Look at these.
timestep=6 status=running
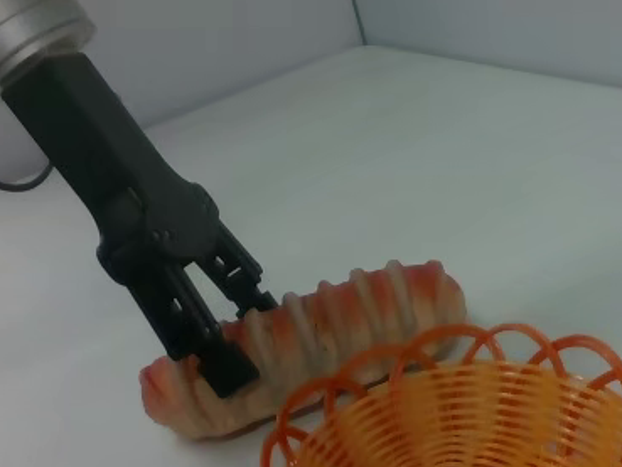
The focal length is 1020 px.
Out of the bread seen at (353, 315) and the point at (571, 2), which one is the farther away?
point at (571, 2)
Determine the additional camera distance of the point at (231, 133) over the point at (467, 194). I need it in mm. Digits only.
254
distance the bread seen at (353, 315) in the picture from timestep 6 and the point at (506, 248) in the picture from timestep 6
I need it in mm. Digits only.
137
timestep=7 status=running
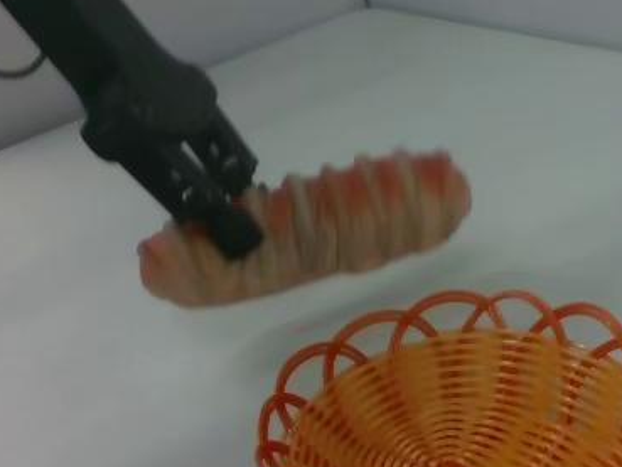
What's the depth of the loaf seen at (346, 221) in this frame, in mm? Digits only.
417
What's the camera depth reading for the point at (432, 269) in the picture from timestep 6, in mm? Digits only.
445
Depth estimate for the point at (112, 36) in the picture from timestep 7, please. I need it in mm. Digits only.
383
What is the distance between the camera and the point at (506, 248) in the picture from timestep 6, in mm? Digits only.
529
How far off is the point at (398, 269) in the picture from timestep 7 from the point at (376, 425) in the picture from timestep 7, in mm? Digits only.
157
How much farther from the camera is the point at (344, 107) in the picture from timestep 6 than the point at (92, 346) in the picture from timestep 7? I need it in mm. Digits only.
317
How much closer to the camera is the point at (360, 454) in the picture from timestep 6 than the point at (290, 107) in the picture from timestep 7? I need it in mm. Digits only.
423
